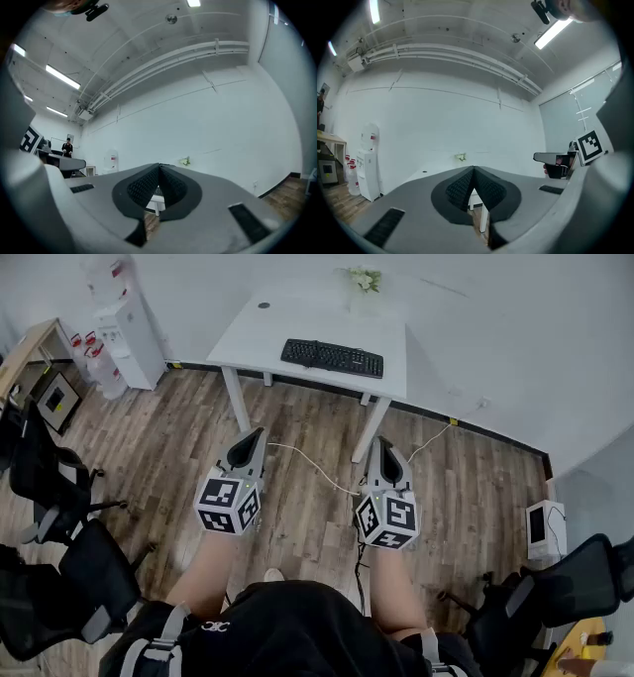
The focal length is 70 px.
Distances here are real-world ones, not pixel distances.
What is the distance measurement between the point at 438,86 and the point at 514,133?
6.481 ft

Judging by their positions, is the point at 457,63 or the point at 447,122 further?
the point at 457,63

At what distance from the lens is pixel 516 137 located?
1633 millimetres

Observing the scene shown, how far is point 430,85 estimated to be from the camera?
1.30 metres

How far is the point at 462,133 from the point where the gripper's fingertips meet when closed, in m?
1.18

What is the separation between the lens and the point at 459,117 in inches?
52.16

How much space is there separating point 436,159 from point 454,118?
2.447 feet

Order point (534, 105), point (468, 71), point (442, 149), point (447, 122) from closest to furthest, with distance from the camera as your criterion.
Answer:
point (442, 149), point (447, 122), point (468, 71), point (534, 105)

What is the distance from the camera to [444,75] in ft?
4.80

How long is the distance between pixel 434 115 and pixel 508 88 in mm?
2169

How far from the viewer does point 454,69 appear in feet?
5.27

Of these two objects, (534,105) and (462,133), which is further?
(534,105)

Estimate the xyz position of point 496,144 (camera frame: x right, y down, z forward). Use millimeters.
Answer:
(408, 347, 1419)

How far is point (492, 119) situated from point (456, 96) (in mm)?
871

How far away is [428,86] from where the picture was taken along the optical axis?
1.27 meters

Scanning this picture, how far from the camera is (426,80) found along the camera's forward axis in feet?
4.26

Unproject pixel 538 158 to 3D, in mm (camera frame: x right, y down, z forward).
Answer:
(206, 102, 192)

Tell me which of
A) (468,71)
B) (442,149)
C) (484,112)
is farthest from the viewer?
(468,71)

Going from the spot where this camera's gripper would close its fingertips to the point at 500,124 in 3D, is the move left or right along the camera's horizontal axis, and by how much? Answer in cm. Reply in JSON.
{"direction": "right", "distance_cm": 52.8}

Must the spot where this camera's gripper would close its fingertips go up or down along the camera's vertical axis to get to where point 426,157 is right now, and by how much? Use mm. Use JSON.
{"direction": "down", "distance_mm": 410}

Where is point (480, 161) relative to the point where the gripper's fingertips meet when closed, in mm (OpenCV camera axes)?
(78, 542, 1129)

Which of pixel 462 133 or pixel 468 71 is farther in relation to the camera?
pixel 468 71

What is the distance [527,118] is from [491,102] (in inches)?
49.87

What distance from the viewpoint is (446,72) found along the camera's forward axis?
150.8 cm

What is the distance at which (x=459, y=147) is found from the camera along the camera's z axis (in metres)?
1.19

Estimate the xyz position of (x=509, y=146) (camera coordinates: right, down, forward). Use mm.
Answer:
(739, 415, 1513)

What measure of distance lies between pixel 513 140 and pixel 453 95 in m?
1.59
